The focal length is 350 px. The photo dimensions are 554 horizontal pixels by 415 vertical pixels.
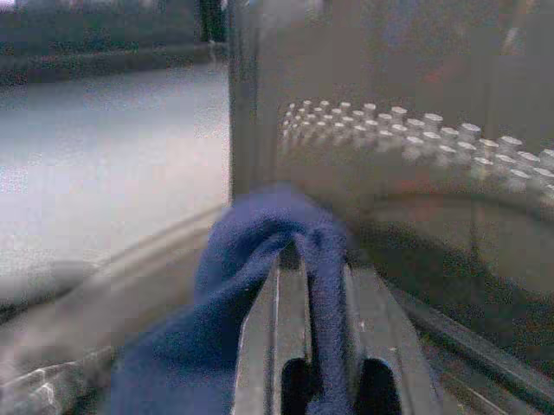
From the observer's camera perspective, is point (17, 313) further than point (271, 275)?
Yes

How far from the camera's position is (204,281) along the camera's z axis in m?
0.122

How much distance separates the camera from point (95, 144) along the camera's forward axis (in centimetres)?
47.0

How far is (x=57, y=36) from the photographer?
42.6 centimetres

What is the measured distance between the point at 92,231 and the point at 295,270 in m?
0.506

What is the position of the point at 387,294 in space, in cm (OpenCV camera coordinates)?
(2.4, 2.0, 7.7)

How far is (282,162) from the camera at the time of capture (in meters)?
0.356

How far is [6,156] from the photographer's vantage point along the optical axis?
0.419 meters

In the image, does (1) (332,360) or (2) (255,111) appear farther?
(2) (255,111)

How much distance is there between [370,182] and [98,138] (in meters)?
0.372

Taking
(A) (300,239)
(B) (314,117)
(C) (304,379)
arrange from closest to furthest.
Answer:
1. (C) (304,379)
2. (A) (300,239)
3. (B) (314,117)

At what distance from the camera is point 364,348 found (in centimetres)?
6.6

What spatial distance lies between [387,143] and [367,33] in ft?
0.252

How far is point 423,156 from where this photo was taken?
0.240 meters

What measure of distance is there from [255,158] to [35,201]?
0.987 ft

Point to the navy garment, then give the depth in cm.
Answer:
[260,259], 10.7 cm

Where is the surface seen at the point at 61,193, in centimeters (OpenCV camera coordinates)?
(-28.8, -1.3, 46.7)

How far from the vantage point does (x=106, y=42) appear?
454 millimetres
